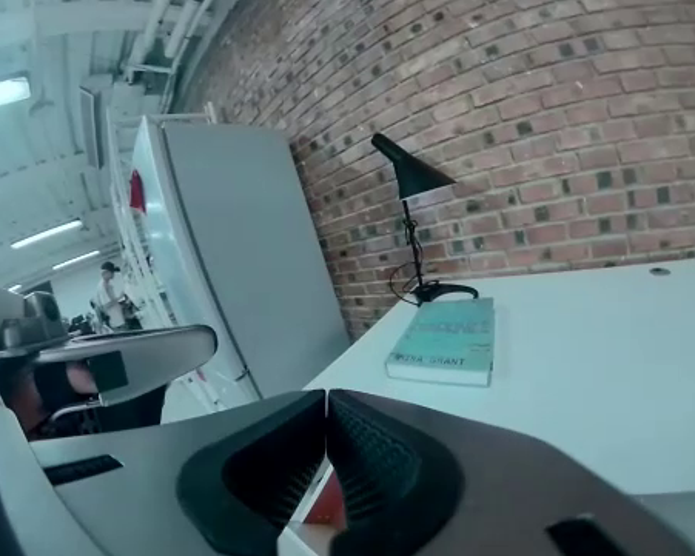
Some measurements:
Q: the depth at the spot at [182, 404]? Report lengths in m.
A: Around 1.636 m.
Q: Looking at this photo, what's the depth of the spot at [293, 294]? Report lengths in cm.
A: Estimated at 82.3 cm.
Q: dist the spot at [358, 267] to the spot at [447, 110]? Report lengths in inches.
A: ~25.2 in
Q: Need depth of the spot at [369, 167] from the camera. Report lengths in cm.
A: The spot at [369, 167] sits about 77.2 cm away.
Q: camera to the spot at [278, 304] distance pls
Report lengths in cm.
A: 76.5 cm, roughly.
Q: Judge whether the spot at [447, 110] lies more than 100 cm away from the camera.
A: no
